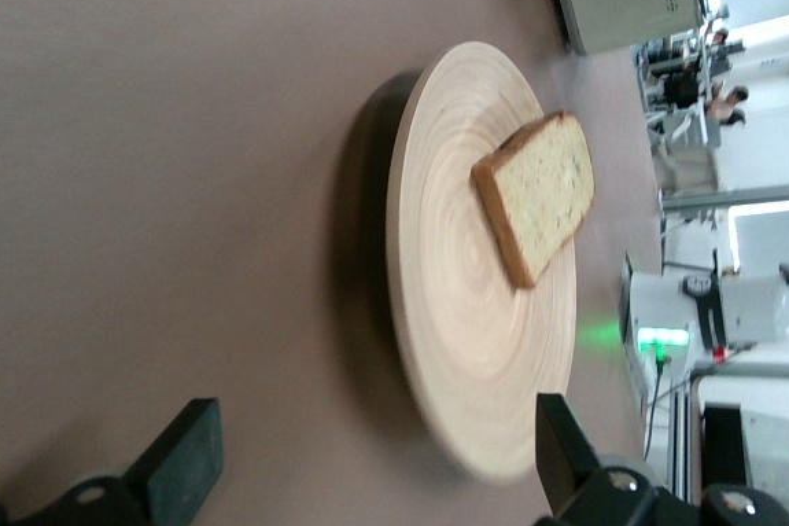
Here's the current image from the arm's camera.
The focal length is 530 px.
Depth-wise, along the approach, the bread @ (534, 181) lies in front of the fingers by twenty-seven centimetres.
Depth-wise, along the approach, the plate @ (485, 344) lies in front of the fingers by twenty-two centimetres.
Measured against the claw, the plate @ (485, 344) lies right.
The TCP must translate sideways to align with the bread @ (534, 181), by eleven centimetres to the right.
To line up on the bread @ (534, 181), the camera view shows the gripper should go up.
